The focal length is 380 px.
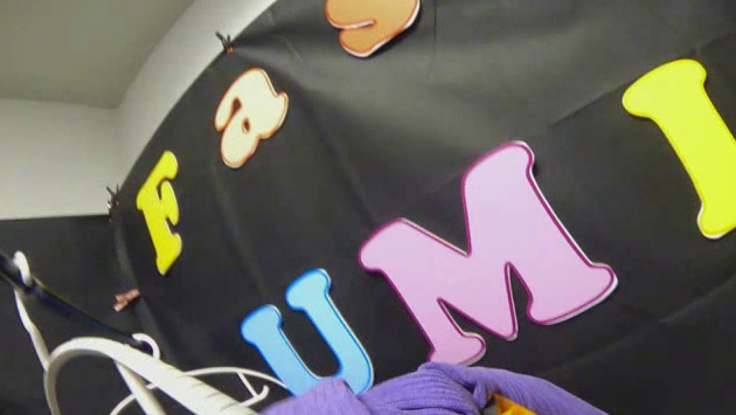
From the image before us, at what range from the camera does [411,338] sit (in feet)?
1.84

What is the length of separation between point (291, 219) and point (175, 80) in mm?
1224

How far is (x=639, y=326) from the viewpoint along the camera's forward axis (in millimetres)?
378

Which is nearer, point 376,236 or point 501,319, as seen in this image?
point 501,319

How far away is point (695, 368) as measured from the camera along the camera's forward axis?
32.1cm

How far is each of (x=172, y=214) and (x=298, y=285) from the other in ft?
1.65

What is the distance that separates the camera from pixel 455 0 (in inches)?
22.79

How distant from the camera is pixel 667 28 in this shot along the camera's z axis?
38.1cm

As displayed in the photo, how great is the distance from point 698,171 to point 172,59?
1.98 meters

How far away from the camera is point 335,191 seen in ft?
2.16

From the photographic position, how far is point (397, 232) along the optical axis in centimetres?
57.5

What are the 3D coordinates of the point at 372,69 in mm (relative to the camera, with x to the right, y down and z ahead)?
(-4, -286, 649)

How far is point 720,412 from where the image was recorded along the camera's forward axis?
0.28 meters

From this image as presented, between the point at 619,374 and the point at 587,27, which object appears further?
the point at 587,27

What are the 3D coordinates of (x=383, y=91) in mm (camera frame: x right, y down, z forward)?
(19, -229, 630)

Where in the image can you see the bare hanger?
(205, 405)

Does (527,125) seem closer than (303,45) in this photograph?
Yes

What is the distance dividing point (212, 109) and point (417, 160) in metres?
0.63
